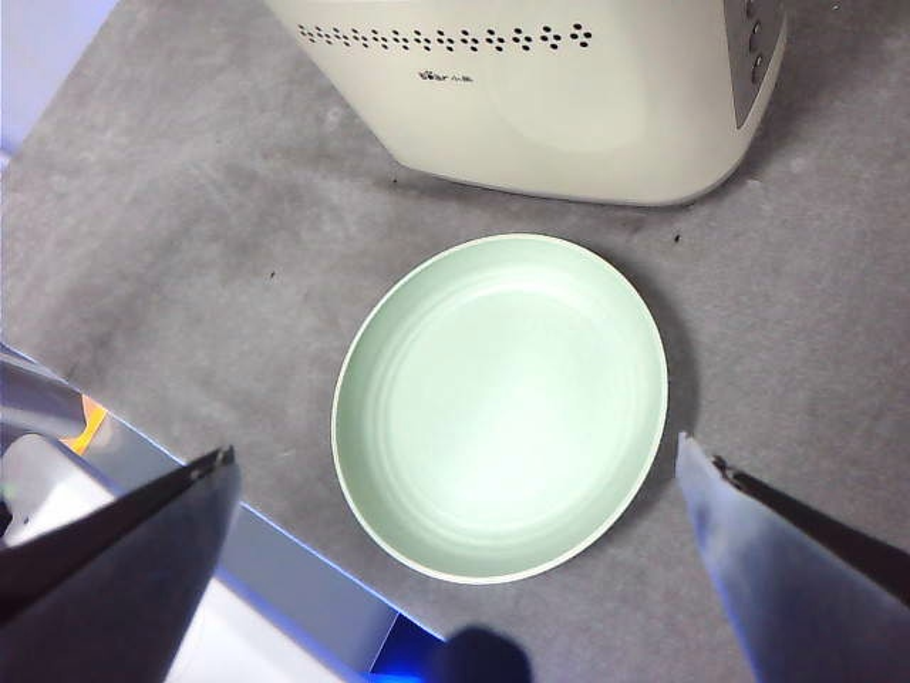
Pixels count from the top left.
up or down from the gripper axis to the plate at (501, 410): Down.
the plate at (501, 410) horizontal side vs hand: Right.
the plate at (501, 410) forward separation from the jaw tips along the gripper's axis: 219 mm.
